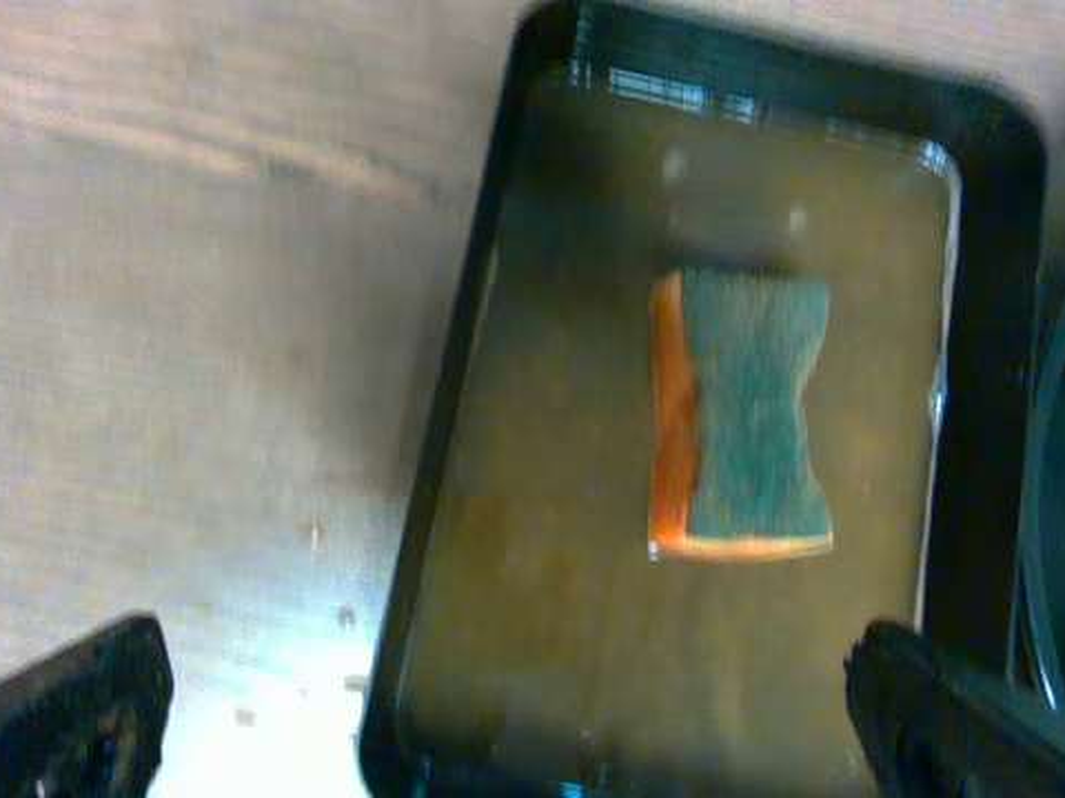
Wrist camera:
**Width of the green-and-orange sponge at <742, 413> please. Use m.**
0.05 metres or so.

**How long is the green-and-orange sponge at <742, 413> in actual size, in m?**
Estimated 0.09 metres.

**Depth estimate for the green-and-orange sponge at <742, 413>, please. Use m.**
I'd estimate 0.23 metres.

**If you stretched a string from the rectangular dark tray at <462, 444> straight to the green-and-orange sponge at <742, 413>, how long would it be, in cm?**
Looks like 9 centimetres.

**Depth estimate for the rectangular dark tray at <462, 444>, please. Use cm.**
Its depth is about 25 centimetres.

